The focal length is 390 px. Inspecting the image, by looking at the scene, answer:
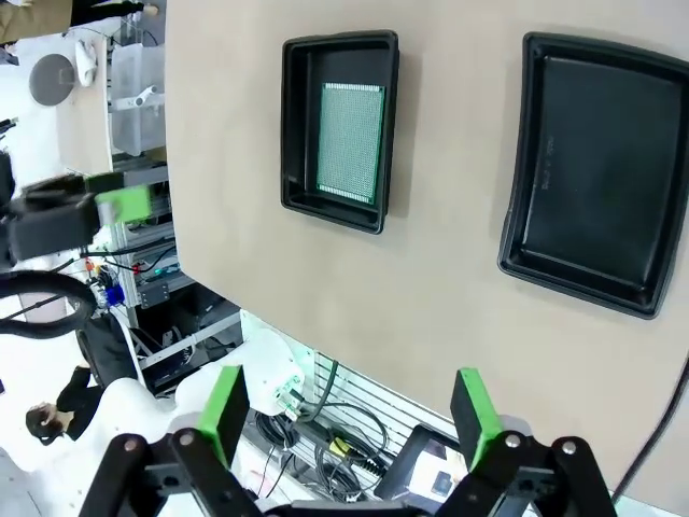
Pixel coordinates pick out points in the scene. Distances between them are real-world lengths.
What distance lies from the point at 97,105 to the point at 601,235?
1651mm

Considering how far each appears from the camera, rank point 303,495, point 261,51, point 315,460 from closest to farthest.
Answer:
point 261,51, point 315,460, point 303,495

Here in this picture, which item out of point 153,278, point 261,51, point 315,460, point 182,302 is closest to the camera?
point 261,51

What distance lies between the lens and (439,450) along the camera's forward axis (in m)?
0.594

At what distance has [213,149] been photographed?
544mm

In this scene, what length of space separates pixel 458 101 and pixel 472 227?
113 mm

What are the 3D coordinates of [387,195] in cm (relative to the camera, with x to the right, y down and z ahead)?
(4.0, -6.8, 35.1)

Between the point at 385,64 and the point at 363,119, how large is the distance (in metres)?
0.061

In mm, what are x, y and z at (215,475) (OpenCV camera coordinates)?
(-33, 54, 86)

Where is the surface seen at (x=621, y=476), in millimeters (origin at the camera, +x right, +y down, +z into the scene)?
(292, 218, 285)

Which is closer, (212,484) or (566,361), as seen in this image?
(212,484)

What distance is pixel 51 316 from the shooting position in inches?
85.71

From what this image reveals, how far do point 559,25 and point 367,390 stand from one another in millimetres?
653

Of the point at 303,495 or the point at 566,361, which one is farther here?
the point at 303,495

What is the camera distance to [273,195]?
1.596 feet

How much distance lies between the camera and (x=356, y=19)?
0.330m

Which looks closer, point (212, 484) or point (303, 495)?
point (212, 484)

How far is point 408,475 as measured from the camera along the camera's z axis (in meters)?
0.583

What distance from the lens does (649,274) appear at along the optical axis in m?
0.233

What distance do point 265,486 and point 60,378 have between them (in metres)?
2.272

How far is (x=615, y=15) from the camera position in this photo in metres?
0.189

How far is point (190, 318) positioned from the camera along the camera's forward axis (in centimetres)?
243.5

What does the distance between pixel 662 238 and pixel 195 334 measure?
6.913ft
